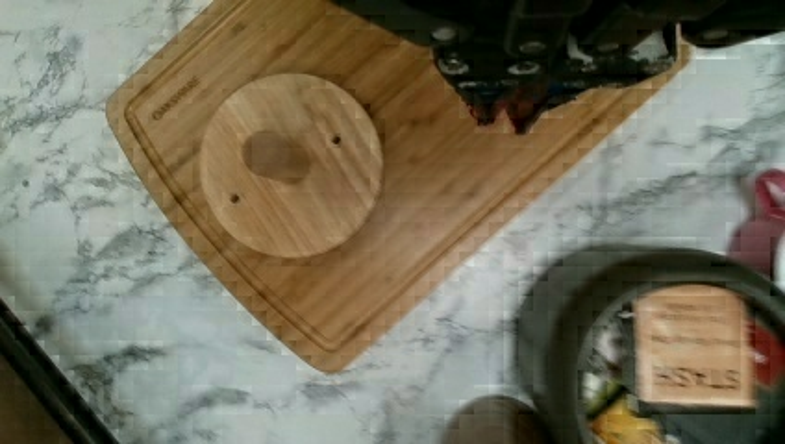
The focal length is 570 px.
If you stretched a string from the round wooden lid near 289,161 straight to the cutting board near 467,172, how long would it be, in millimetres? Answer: 147
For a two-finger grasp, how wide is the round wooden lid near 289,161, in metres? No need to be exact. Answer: 0.14
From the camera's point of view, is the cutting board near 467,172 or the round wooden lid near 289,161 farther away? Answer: cutting board
